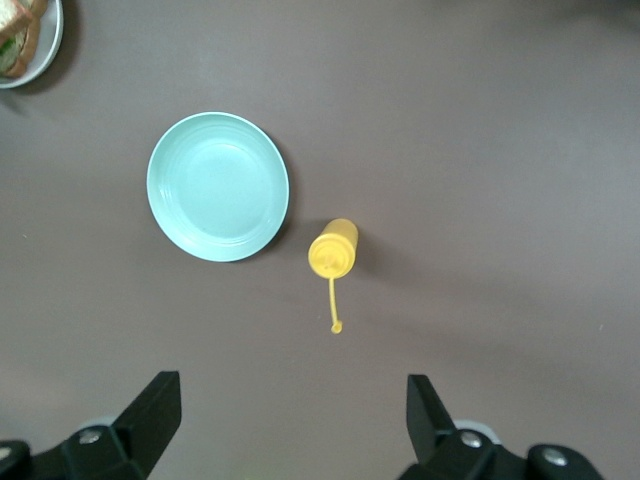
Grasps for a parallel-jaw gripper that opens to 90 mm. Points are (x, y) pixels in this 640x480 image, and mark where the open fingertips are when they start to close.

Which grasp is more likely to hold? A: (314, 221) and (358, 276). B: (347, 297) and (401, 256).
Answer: A

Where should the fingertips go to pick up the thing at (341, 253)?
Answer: [[303, 261], [366, 250]]

